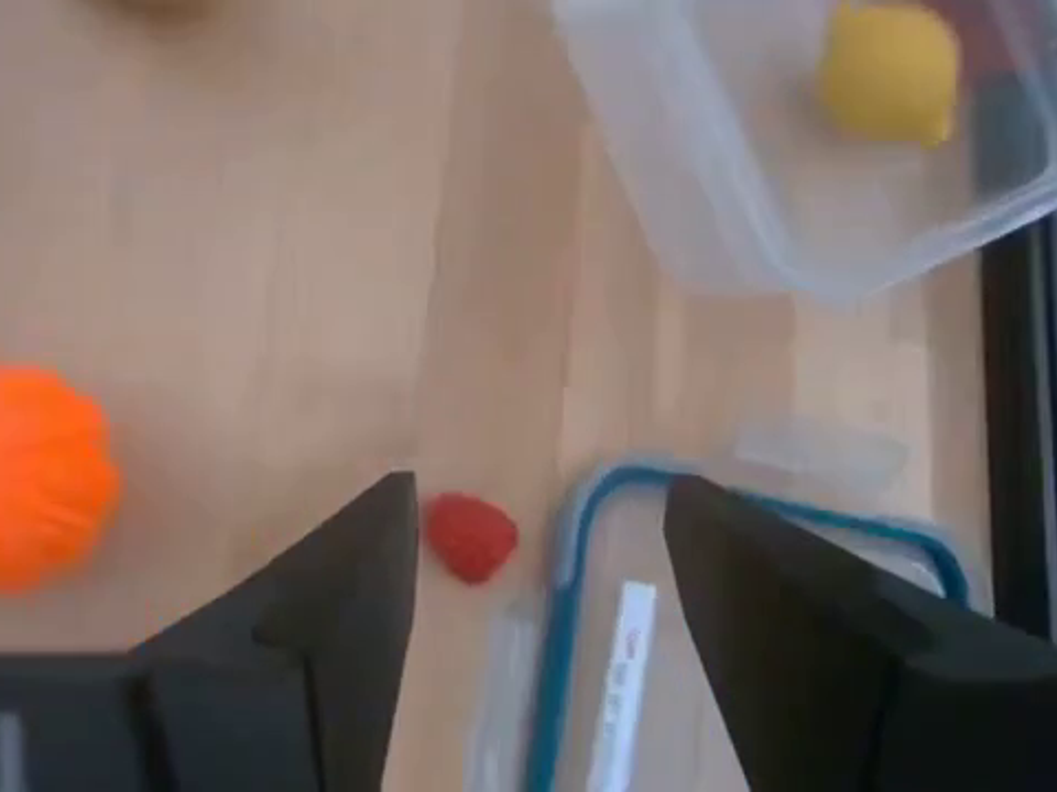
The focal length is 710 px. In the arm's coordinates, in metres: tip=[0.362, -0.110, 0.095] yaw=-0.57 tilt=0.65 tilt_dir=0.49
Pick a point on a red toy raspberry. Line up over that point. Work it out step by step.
Red toy raspberry: pixel (470, 529)
Spot straight below the gripper: (368, 518)
Offset right in the picture: about 0.026 m
Offset up in the picture: about -0.002 m
Picture right, in the arm's axes = (cos(yaw), sin(yaw)) = (cos(-0.57), sin(-0.57)) = (0.842, -0.540)
Picture up, in the arm's axes = (-sin(yaw), cos(yaw)) = (0.540, 0.842)
Move = offset right * picture right + offset up * picture up = 0.026 * (0.842, -0.540) + (-0.002) * (0.540, 0.842) = (0.021, -0.016) m
New position = tip + move = (0.362, -0.110) + (0.021, -0.016) = (0.383, -0.126) m
Distance to move = sqrt(0.021^2 + (-0.016)^2) = 0.026 m
Lined up to begin with (within 0.02 m)? 0.026 >= 0.02, so no
